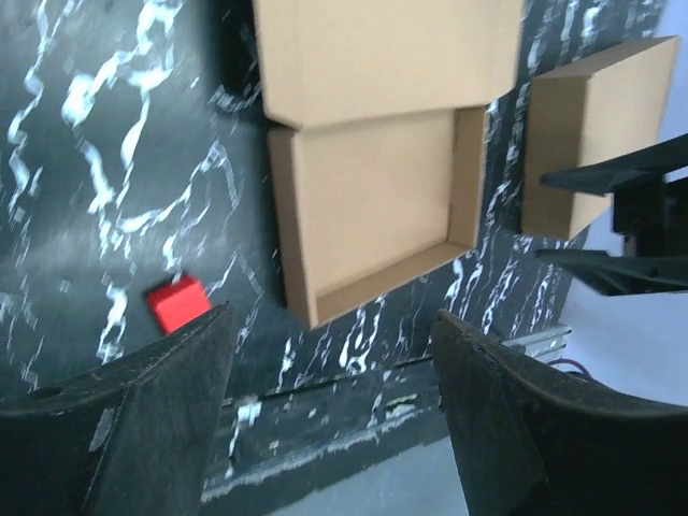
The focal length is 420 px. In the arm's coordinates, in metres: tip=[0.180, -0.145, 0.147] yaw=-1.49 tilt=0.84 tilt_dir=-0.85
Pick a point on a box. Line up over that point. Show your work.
Box: at (596, 110)
Spot straight below the gripper: (178, 222)
Offset right in the image ≈ 0.415 m
Offset up in the image ≈ 0.048 m
Image right, in the arm's axes = (cos(yaw), sin(yaw)) = (cos(-1.49), sin(-1.49)) = (0.081, -0.997)
Image up, in the arm's axes = (-sin(yaw), cos(yaw)) = (0.997, 0.081)
Move = offset right · image right + offset up · image up = 0.415 · (0.081, -0.997) + 0.048 · (0.997, 0.081) = (0.081, -0.410) m
Goal = tip + move = (0.180, -0.145) + (0.081, -0.410) = (0.261, -0.555) m
Length of the move = √(0.081² + (-0.410)²) = 0.418 m
Lined up to begin with (within 0.02 m)? 0.418 ≥ 0.02, so no
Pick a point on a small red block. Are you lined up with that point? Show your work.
Small red block: at (180, 301)
Spot straight below the gripper: (178, 222)
Offset right in the image ≈ -0.011 m
Offset up in the image ≈ -0.042 m
Image right, in the arm's axes = (cos(yaw), sin(yaw)) = (cos(-1.49), sin(-1.49)) = (0.081, -0.997)
Image up, in the arm's axes = (-sin(yaw), cos(yaw)) = (0.997, 0.081)
Move = offset right · image right + offset up · image up = -0.011 · (0.081, -0.997) + (-0.042) · (0.997, 0.081) = (-0.043, 0.008) m
Goal = tip + move = (0.180, -0.145) + (-0.043, 0.008) = (0.137, -0.137) m
Length of the move = √((-0.043)² + 0.008²) = 0.044 m
Lined up (within 0.02 m)? 0.044 ≥ 0.02, so no
